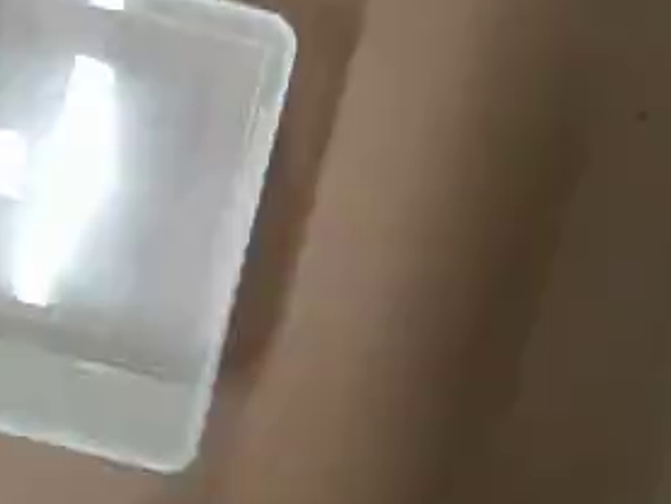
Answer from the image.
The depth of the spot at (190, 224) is 22.4in.
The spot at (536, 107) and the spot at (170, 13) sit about 8.7in from each other.
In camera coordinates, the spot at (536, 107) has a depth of 22.1in.
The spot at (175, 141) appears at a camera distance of 22.0in.
